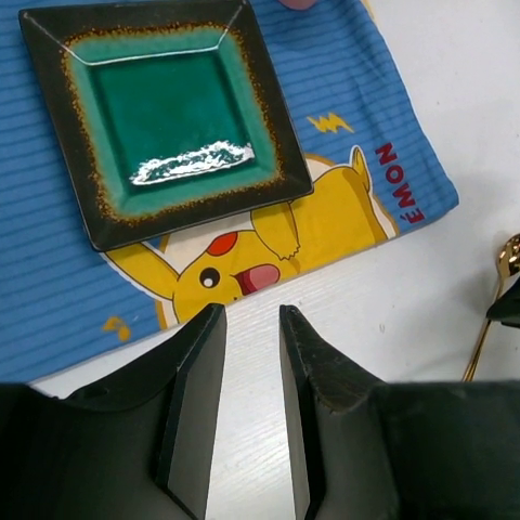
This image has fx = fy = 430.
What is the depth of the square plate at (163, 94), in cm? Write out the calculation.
Physical size ≈ 20.7 cm
Edge pixels: (57, 137), (272, 67)
Size in the image = √((272 − 57)² + (137 − 67)²) = 226 px
Depth = focal length × physical size ÷ size in the image = 430 × 20.7 ÷ 226 = 39.4 cm
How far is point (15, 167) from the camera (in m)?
0.339
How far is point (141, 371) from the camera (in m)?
0.087
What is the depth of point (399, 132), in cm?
46.4
